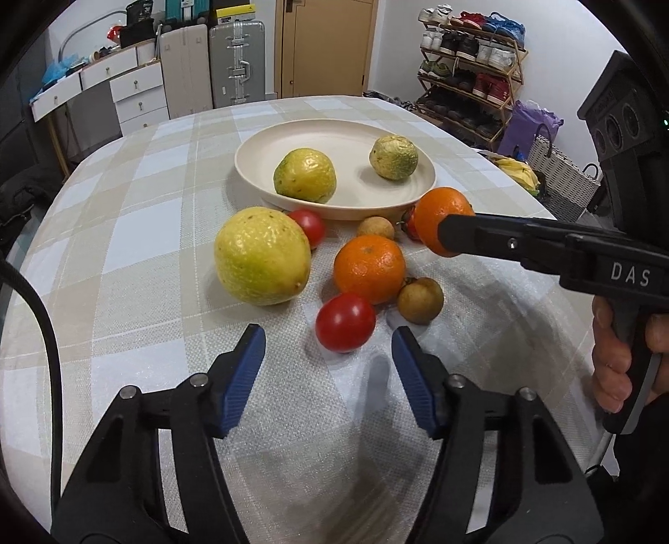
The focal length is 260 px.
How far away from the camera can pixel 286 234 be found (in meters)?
0.121

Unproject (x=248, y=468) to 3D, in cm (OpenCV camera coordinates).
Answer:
(-3.7, 9.6, 8.8)

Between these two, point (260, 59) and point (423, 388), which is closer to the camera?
point (423, 388)

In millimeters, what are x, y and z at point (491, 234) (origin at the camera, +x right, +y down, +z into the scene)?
(74, -13, 100)

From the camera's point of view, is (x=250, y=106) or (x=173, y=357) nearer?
(x=173, y=357)

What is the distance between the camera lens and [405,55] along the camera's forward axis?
162.6cm

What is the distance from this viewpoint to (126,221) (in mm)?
188

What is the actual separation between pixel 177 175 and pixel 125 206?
0.069 meters

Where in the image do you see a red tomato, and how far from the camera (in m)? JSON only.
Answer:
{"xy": [345, 321], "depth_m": 0.115}

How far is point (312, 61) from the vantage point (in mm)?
1755

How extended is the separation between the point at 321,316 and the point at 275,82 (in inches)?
91.30

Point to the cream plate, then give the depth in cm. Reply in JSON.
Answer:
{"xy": [335, 138], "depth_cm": 29.7}

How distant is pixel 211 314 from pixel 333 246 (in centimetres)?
9.6

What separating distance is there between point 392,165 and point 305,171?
0.097 meters

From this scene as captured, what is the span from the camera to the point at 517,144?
3.066 feet

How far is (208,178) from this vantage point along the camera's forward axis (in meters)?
0.237

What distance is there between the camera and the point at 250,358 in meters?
0.094

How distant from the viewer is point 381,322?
14.6cm

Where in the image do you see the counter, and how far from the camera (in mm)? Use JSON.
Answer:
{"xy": [126, 234], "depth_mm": 177}

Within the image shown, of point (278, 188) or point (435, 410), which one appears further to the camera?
point (278, 188)
